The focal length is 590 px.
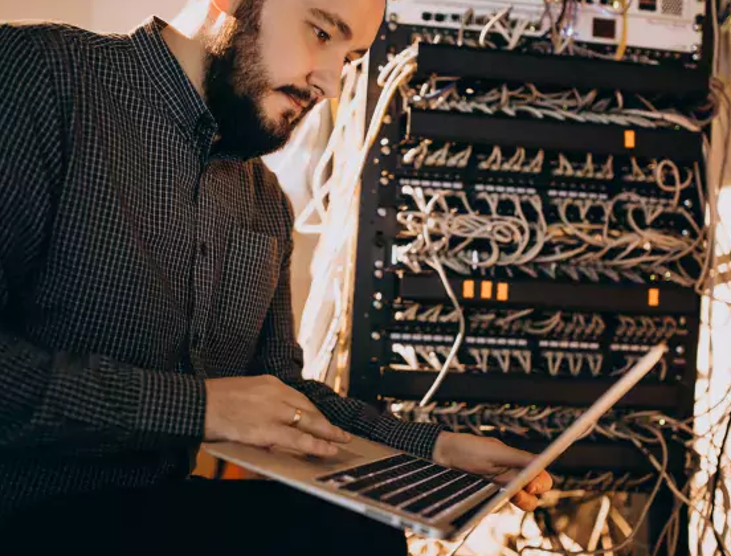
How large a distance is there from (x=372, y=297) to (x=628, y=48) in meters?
0.74

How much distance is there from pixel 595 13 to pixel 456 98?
336 millimetres

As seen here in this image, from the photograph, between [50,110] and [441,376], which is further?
[441,376]

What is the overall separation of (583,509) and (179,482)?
91cm

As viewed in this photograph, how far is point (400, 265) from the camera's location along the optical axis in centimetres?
116

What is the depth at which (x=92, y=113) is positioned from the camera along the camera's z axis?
76 cm

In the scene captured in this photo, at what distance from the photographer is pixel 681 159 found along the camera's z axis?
117cm

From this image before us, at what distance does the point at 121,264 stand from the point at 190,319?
130 mm

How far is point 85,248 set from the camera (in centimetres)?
74

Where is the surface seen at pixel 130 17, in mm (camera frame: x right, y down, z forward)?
(-620, -687, 1582)

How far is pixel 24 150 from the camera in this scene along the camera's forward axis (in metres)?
0.68

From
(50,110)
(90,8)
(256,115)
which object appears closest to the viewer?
(50,110)

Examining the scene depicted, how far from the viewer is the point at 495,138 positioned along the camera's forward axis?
3.70ft

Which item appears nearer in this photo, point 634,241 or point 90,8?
point 634,241

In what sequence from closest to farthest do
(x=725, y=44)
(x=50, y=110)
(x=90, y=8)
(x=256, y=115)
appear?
1. (x=50, y=110)
2. (x=256, y=115)
3. (x=725, y=44)
4. (x=90, y=8)

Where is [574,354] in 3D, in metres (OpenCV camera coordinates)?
(0.42, 0.15, 1.18)

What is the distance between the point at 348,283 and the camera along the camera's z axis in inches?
46.9

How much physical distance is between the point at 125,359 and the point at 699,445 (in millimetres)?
1119

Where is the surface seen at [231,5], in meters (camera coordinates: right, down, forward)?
(-0.20, -0.40, 0.87)

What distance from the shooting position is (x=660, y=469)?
1132mm

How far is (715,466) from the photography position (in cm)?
119

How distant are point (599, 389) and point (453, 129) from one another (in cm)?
59
